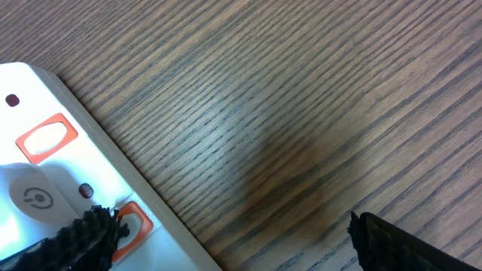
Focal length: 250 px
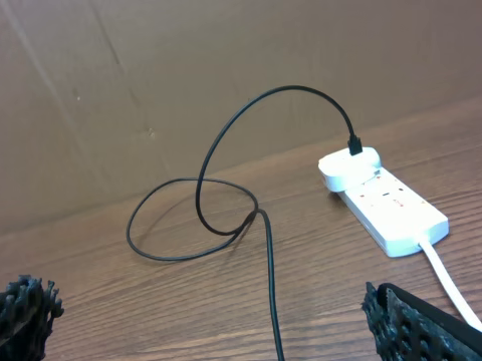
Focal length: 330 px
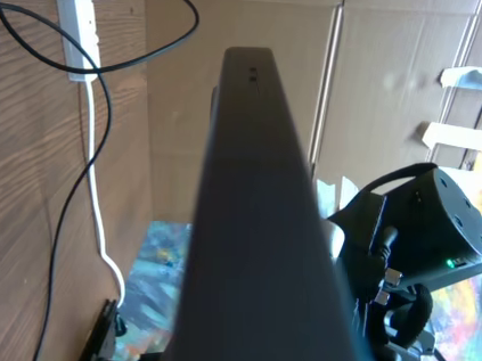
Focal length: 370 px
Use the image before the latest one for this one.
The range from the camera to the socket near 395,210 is 35 cm.
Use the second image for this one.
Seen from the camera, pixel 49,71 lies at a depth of 55 cm.
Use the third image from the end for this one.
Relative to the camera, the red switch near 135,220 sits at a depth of 11 cm.
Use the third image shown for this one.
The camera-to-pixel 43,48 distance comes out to 40 cm.
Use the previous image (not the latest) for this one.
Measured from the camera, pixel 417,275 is 30 cm away.
